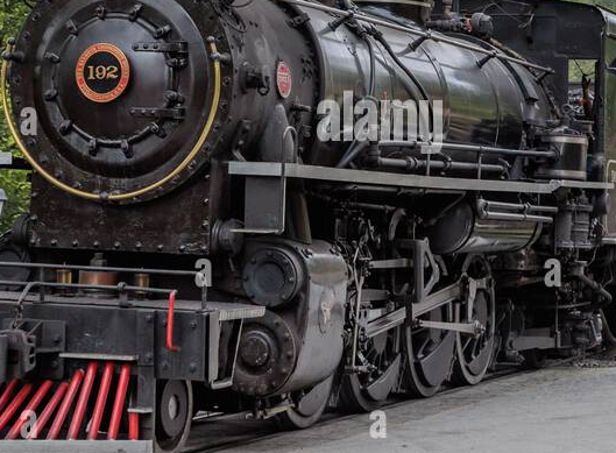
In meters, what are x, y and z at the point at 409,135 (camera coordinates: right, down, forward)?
(0.78, -0.70, 10.37)

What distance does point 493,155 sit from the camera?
39.3 ft

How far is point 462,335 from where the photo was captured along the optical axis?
12.7 metres

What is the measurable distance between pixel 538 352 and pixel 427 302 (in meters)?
4.69

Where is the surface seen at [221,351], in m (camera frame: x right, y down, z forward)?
(-0.53, 0.76, 8.42)

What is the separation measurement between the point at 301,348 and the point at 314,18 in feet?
8.37

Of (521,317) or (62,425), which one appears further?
(521,317)

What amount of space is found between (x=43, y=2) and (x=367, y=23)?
263 centimetres

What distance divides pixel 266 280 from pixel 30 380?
61.5 inches

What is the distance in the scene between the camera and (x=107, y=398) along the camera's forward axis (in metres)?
8.33

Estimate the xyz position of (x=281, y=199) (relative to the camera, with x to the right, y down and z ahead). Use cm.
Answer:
(-17, -17, 847)

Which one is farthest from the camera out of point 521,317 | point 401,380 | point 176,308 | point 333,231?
point 521,317

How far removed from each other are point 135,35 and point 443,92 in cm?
326

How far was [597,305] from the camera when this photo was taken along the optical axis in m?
15.5

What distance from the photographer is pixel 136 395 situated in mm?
8201

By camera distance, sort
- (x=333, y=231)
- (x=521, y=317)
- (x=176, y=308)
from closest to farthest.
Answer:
(x=176, y=308)
(x=333, y=231)
(x=521, y=317)

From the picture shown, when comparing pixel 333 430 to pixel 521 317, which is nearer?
pixel 333 430

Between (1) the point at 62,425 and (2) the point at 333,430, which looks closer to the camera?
(1) the point at 62,425

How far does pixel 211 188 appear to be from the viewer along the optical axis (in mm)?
8643

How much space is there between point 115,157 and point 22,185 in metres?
6.93

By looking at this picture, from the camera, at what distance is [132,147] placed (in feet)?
28.8

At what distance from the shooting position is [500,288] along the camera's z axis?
13.6 meters

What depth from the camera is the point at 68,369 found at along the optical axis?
328 inches
